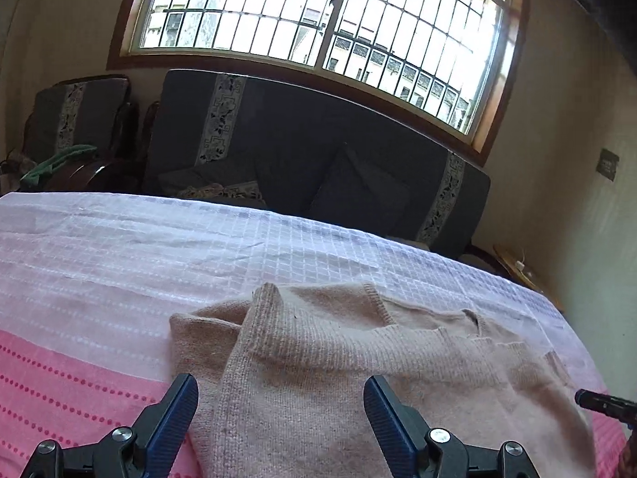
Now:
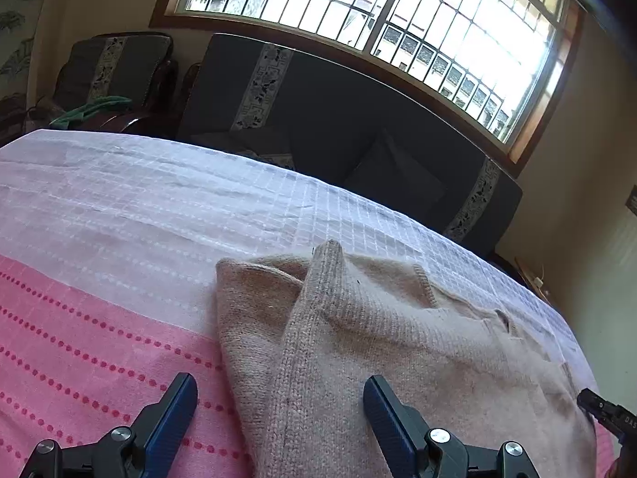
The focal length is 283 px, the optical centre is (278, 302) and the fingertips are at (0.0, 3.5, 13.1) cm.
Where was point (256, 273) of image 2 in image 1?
[199, 325]
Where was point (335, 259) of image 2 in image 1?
[269, 301]
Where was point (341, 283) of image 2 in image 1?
[275, 323]
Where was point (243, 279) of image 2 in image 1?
[189, 332]
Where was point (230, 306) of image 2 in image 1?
[180, 357]
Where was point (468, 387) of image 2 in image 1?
[417, 399]
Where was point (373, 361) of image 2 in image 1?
[309, 389]
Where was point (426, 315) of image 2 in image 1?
[371, 335]
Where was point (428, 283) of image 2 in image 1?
[381, 300]
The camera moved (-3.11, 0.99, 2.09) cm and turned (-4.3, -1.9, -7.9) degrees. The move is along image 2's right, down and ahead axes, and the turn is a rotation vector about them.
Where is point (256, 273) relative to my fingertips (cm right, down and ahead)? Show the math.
Same point in image 1: (199, 325)
Lens distortion: small
Without the rotation = (199, 325) rotated by (4.3, 1.9, 7.9) degrees = (208, 293)
Disparity in x = 208 - 256 = -48 px
Pixels from centre = 208 - 278 = -70 px
Depth = (focal length · move right - pixels from centre · move ahead) / disparity = (283 · (-3.11) - (-70) · 2.09) / (-48) = (-880.13 - (-146.3)) / (-48) = -733.83 / (-48) = 15.3 cm
Right of the camera = (x - centre x) · depth / focal length = (256 - 278) · 15.3 / 283 = -1.2 cm
Down from the camera = (y - centre y) · depth / focal length = (273 - 302) · 15.3 / 283 = -1.6 cm
Offset = (right, down, depth) - fingertips = (-1.2, -1.6, 15.3) - (0.0, 3.5, 13.1) = (-1.2, -5.1, 2.2) cm
If I closed now, would that point be between the fingertips? no
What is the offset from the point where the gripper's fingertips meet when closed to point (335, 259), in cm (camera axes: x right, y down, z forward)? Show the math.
Same point in image 1: (269, 301)
Lens distortion: small
Without the rotation = (269, 301) rotated by (4.3, 1.9, 7.9) degrees = (280, 279)
Disparity in x = 280 - 335 = -55 px
Pixels from centre = 280 - 278 = 2 px
Depth = (focal length · move right - pixels from centre · move ahead) / disparity = (283 · (-3.11) - 2 · 2.09) / (-55) = (-880.13 - 4.18) / (-55) = -884.31 / (-55) = 16.1 cm
Right of the camera = (x - centre x) · depth / focal length = (335 - 278) · 16.1 / 283 = 3.2 cm
Down from the camera = (y - centre y) · depth / focal length = (259 - 302) · 16.1 / 283 = -2.4 cm
Offset = (right, down, depth) - fingertips = (3.2, -2.4, 16.1) - (0.0, 3.5, 13.1) = (3.2, -5.9, 3.0) cm
If I closed now, would that point be between the fingertips? no
